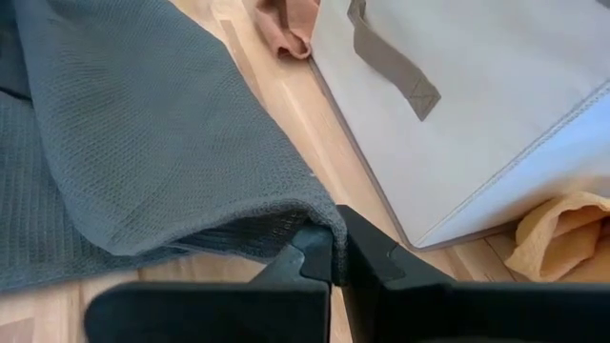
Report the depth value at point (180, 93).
Approximately 22.8 centimeters.
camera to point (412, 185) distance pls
Approximately 25.9 centimeters.
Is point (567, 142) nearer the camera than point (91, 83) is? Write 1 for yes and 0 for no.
1
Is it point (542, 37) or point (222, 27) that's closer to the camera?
Looks like point (542, 37).
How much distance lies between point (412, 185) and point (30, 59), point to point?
About 30.9 centimeters apart.
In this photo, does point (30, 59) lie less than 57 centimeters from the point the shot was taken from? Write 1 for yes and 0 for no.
1
